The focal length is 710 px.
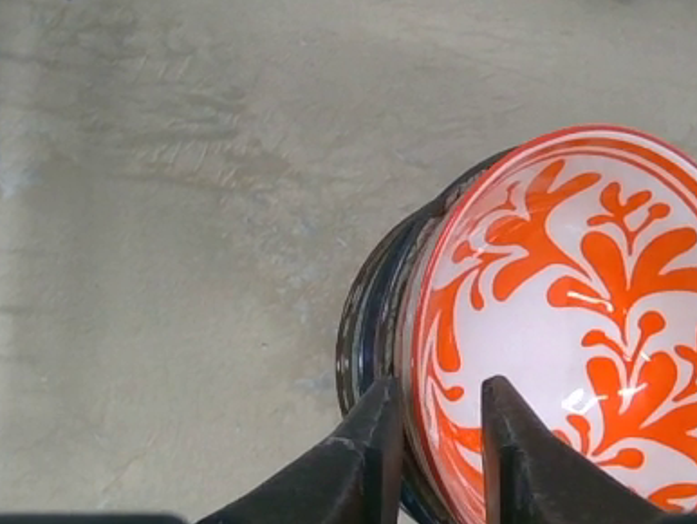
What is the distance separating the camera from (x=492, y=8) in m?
0.303

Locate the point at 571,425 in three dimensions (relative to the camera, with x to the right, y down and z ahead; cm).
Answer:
(6.7, 4.9, 20.4)

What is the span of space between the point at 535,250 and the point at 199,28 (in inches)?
6.10

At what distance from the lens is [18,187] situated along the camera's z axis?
26.0cm

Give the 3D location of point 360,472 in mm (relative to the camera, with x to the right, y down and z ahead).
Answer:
(2, 28, 94)

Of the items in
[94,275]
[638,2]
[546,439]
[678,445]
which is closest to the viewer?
[546,439]

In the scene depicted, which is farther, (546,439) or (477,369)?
(477,369)

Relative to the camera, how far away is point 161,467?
0.850 ft

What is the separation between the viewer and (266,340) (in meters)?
0.271

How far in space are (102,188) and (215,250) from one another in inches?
1.72

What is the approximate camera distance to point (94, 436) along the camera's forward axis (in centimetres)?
25.6

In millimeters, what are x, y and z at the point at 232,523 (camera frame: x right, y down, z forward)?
(-12, 28, 76)

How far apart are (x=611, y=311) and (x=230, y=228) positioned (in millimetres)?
141

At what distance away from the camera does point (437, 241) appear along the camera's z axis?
0.157 meters

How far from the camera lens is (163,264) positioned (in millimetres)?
266

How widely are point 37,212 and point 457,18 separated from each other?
0.583ft

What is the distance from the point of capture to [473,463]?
188 millimetres

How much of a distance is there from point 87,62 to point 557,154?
0.583ft

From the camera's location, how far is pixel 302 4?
0.287 metres

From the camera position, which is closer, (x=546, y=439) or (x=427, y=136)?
(x=546, y=439)

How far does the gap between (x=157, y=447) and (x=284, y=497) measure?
188mm

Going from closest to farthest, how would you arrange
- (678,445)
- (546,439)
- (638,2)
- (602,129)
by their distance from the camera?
(546,439)
(602,129)
(678,445)
(638,2)

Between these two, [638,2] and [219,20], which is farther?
[638,2]
